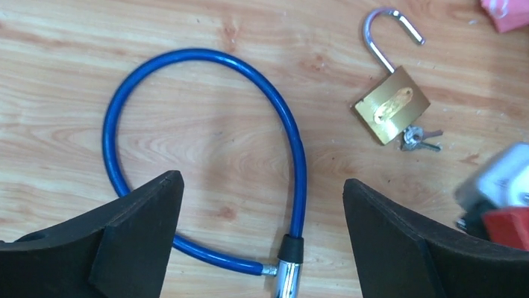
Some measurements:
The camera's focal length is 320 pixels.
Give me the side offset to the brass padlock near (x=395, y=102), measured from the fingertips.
Probably 0.127 m right.
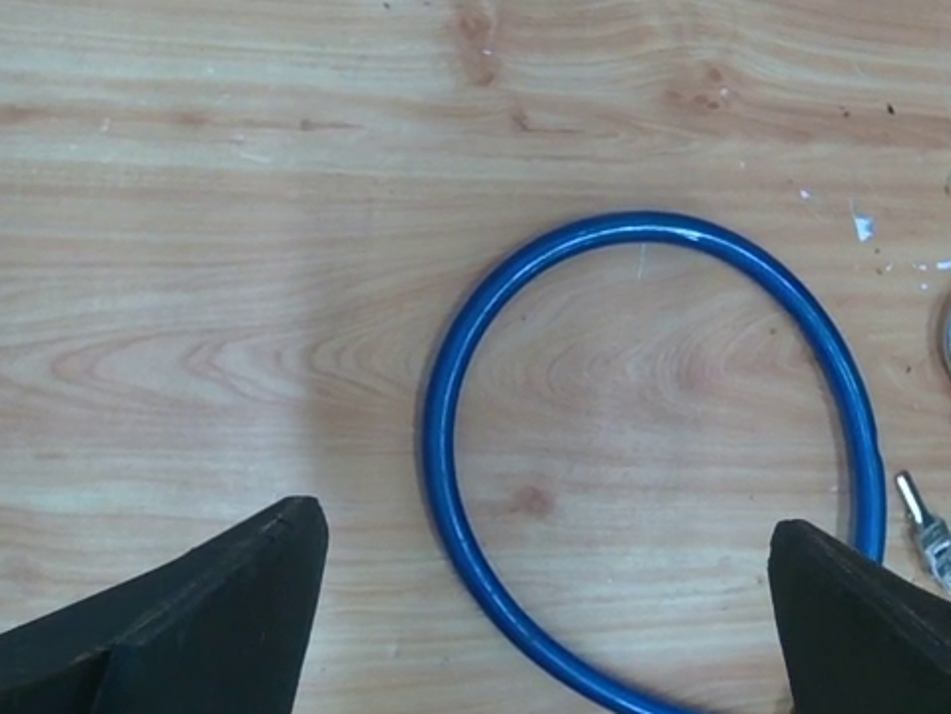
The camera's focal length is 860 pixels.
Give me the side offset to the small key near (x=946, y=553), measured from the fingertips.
Probably 0.166 m right.
